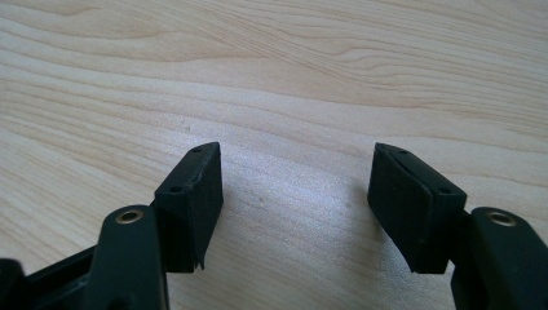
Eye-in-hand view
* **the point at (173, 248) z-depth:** 0.067 meters.
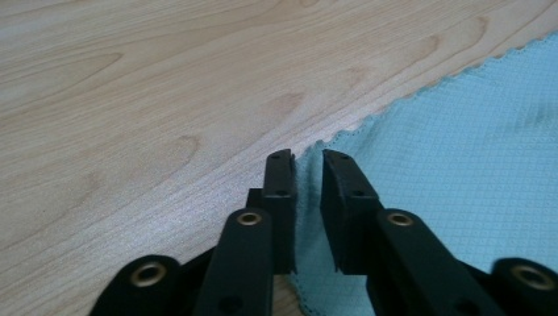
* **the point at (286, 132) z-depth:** 0.125 meters.
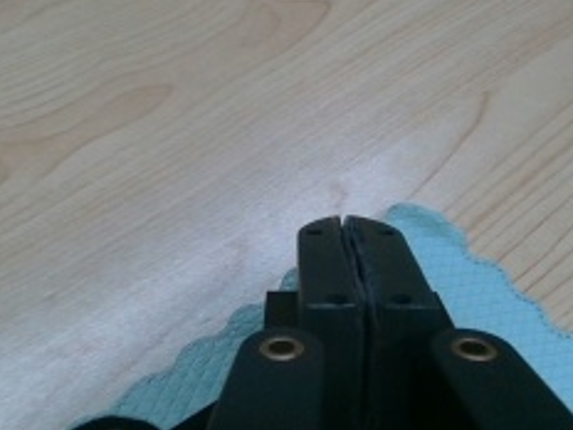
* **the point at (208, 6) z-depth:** 0.187 meters.
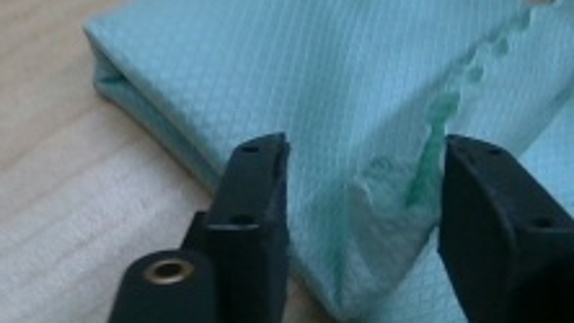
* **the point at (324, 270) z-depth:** 0.118 meters.
